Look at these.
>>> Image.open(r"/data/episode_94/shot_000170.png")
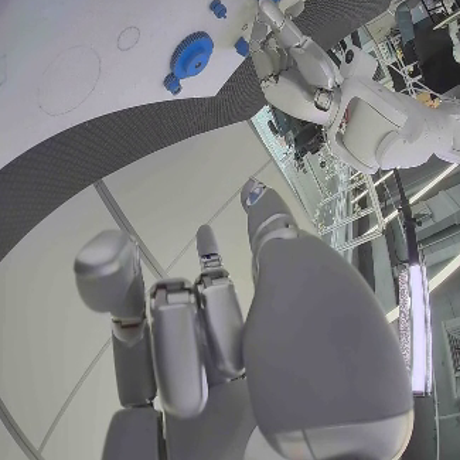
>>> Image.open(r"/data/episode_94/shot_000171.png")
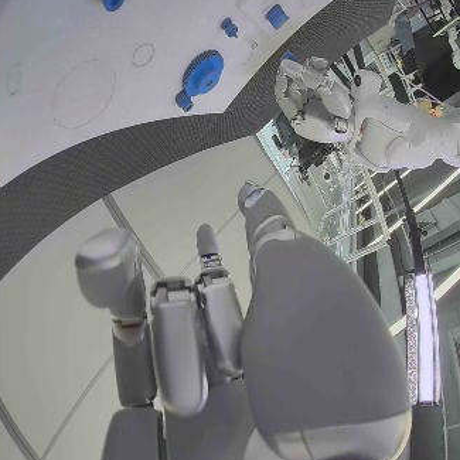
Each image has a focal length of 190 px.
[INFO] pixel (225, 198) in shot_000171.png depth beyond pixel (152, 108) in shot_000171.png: 1.078 m
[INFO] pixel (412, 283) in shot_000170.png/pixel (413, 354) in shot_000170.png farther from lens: pixel (412, 283) in shot_000170.png
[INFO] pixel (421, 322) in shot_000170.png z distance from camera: 0.372 m
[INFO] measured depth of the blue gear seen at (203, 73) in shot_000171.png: 0.229 m
